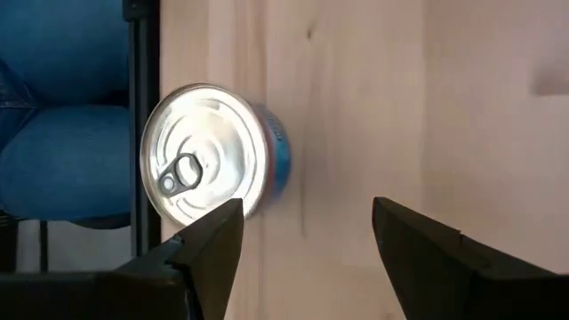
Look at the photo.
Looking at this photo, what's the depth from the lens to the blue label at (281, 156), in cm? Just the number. 16.5
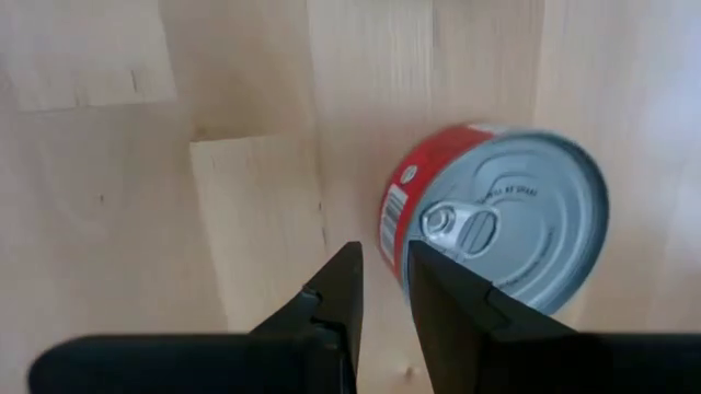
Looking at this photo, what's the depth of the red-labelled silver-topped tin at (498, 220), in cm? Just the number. 13.0
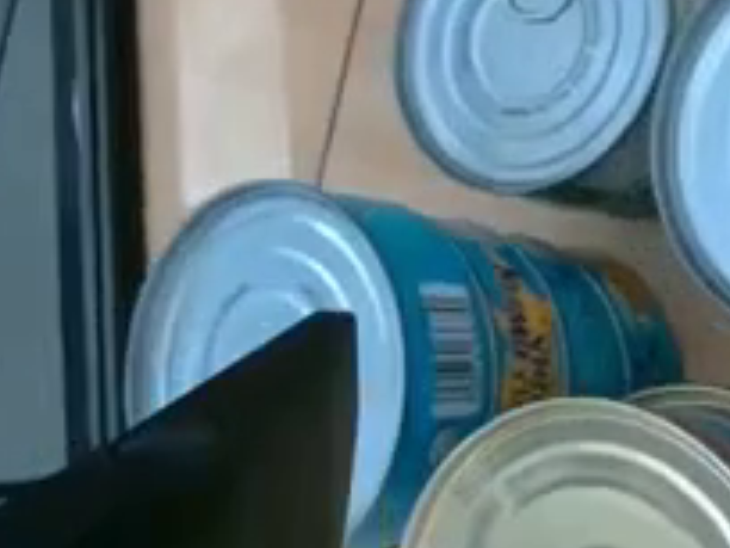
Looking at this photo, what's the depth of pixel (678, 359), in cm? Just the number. 32.6
